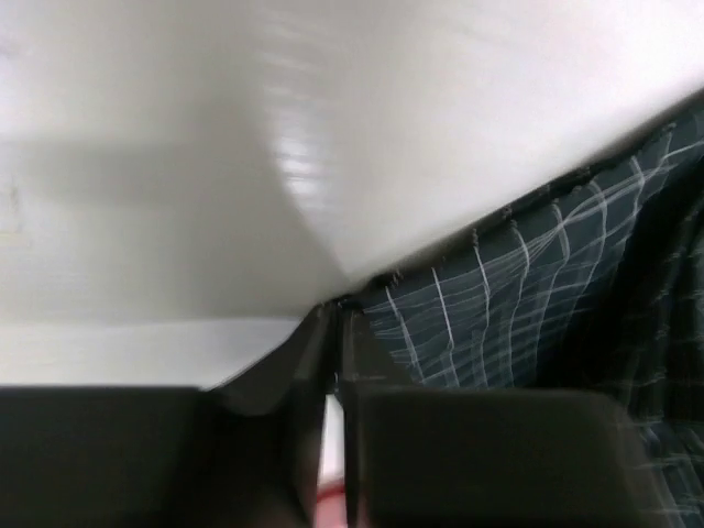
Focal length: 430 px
Query: Depth reading at point [377, 277]? Report lengths in centimetres. Just the number.
Result: 14.6
Query: Estimate depth: point [190, 197]. Report lengths in centimetres. Just the number.
Result: 9.3
Query: How far do you reckon point [122, 328] is from point [377, 277]? Report lengths in centimetres. Just the number.
Result: 7.7
Query: Which one's further back, point [587, 219] or point [122, 328]?
Result: point [587, 219]
Query: Give me the range from the camera to point [459, 33]. Report lengths in centimetres. Just the number.
Result: 9.4
Query: How far is point [459, 33] away from point [77, 185]? Report lengths in centimetres. Just the number.
Result: 8.4
Query: Find the distance between point [250, 81] and the camera. Report lengths in centimetres. Just the number.
Result: 8.1
